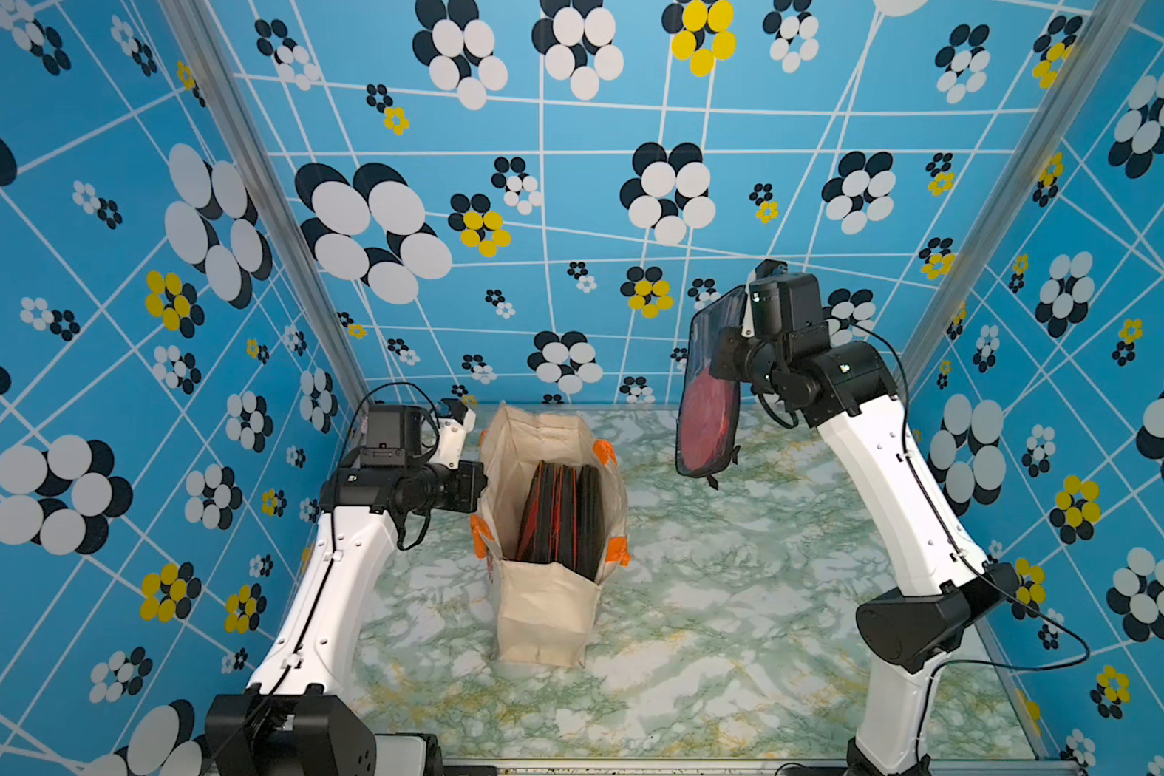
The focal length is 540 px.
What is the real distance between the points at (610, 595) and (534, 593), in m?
0.244
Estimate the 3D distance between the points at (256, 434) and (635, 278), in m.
0.714
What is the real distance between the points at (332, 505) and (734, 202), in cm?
78.9
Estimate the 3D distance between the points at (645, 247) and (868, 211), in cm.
37.8
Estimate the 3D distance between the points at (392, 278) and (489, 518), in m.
0.529
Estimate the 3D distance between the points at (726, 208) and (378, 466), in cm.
71.1
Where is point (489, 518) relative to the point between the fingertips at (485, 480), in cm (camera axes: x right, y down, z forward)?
0.8, 5.5, -1.6
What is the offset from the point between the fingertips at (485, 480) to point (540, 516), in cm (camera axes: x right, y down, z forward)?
7.8, 5.9, 3.8
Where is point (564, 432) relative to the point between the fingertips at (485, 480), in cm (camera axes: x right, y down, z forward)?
11.2, -7.4, 8.1
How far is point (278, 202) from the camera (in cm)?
88.8
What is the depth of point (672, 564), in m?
0.986
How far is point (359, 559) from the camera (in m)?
0.493
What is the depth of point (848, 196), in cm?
90.8
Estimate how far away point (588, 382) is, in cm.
123.1
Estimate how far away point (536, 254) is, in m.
0.987
